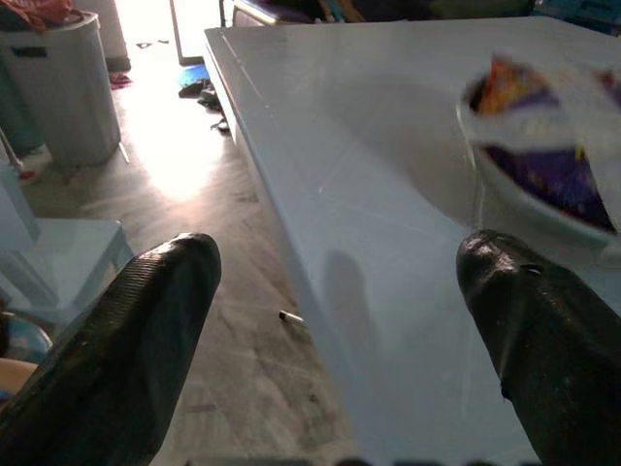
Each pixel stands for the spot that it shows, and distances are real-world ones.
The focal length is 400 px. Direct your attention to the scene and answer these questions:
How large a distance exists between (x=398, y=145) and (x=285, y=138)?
0.10 m

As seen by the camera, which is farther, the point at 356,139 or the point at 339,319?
the point at 356,139

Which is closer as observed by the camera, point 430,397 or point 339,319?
point 430,397

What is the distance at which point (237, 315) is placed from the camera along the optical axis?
3.533 ft

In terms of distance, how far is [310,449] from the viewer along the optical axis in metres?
0.83

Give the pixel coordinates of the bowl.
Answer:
(542, 147)

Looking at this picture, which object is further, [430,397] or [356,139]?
[356,139]

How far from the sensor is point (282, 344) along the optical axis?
1.01 m

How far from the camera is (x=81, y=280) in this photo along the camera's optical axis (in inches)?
31.93

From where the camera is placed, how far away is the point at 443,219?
0.25m

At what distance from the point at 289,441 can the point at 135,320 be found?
35.21 inches

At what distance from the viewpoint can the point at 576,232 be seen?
0.647 feet

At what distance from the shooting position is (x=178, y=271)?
3.05 inches

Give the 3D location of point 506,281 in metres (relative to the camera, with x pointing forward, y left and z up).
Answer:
(0.080, -0.039, -0.010)

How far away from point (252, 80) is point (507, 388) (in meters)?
0.46

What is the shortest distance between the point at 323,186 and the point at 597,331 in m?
0.23

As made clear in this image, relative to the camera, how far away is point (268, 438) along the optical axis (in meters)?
0.85

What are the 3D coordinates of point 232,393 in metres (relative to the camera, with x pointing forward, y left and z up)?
(0.913, 0.193, -0.375)
